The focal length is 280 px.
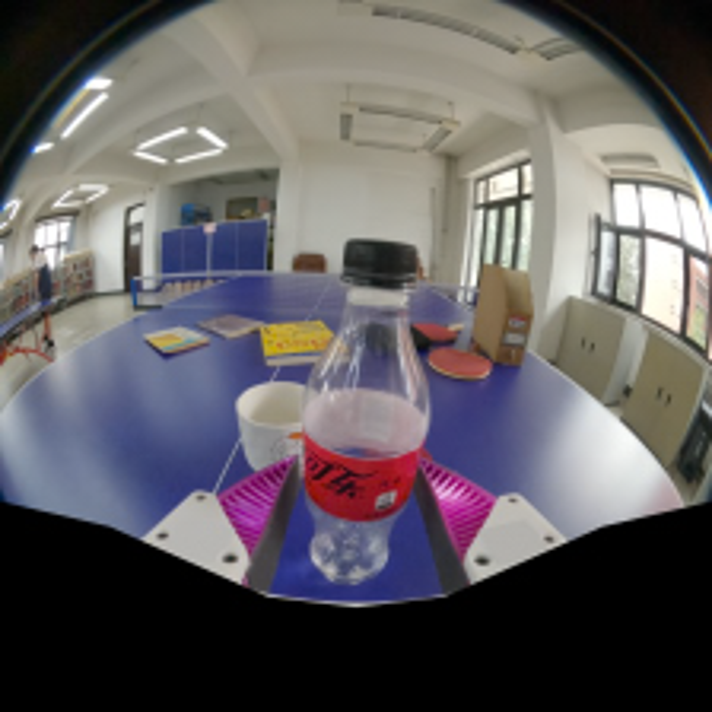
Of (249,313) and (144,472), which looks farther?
(249,313)

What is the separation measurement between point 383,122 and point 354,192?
6.265ft

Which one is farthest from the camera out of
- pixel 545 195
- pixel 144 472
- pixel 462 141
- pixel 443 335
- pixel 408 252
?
pixel 462 141

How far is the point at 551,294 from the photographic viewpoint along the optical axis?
7.808 ft

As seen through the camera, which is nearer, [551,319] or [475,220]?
[551,319]

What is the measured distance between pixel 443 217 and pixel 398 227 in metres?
1.134

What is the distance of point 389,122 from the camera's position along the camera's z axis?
3690 mm

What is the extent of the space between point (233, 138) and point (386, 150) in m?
3.488

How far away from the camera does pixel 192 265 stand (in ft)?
18.389

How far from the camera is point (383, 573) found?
7.20 inches

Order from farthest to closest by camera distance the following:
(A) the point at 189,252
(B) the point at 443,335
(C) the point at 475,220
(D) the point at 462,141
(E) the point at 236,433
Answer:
(A) the point at 189,252 → (C) the point at 475,220 → (D) the point at 462,141 → (B) the point at 443,335 → (E) the point at 236,433

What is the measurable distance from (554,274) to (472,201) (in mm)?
3671

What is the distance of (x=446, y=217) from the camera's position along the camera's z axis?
5756 millimetres

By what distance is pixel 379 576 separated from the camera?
179 mm

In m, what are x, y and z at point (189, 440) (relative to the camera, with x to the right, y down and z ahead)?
(-0.230, 0.117, 0.319)

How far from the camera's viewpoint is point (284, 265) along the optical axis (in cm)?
573.2

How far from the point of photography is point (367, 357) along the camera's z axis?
113 millimetres

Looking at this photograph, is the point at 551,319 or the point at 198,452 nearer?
the point at 198,452

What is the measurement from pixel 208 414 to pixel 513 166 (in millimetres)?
5388

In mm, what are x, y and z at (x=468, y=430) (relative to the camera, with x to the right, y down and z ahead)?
(174, 117, 396)

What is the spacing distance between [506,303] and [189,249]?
22.856 feet

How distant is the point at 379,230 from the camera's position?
580.0cm

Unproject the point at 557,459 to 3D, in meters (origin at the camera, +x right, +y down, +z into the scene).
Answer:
(0.305, 0.158, 0.314)
